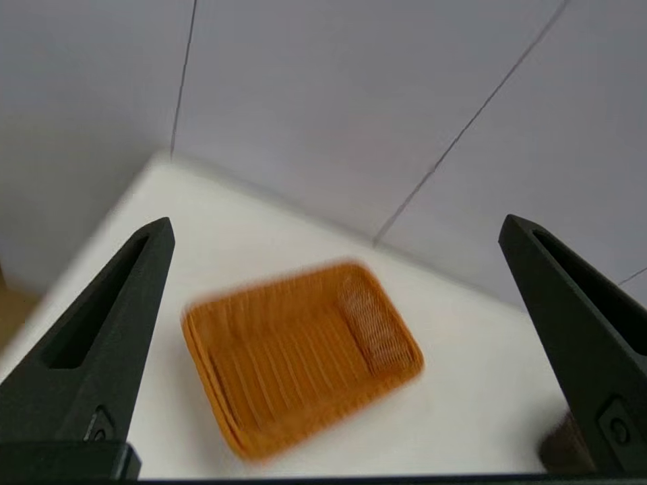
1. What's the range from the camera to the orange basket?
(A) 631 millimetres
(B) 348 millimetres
(A) 631 millimetres
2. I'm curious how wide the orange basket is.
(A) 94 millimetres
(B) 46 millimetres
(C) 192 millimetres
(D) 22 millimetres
(C) 192 millimetres
